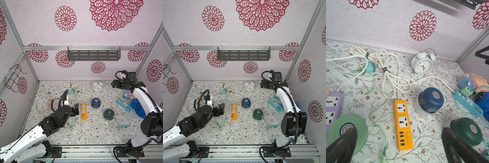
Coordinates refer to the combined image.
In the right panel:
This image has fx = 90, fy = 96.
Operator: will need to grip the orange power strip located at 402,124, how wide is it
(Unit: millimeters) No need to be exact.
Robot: 51 millimetres
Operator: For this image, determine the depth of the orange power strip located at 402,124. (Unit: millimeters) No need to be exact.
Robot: 320 millimetres
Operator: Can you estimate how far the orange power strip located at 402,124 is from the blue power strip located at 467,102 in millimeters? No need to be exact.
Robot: 388 millimetres
